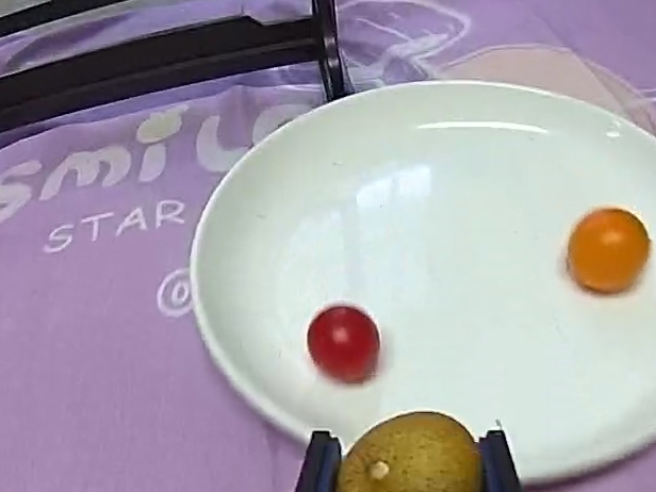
[request] To fix the centring error on the white oval plate located at (428, 203), should the camera be rotated left or right?
[reply] right
[request] Between the white oval plate located at (428, 203) and the image centre, which has the larger pixel x-coordinate, the centre or the object?
[reply] the object
